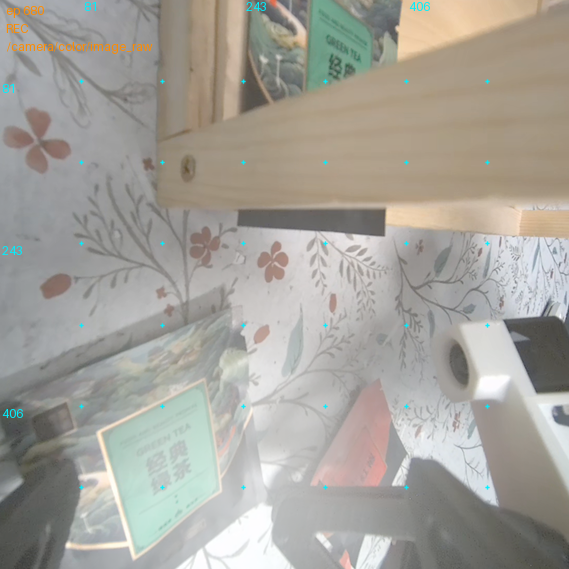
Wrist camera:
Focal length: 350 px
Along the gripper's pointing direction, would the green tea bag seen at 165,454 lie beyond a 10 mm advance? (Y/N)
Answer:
Y
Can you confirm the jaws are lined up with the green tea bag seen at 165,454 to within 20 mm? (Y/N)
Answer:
N
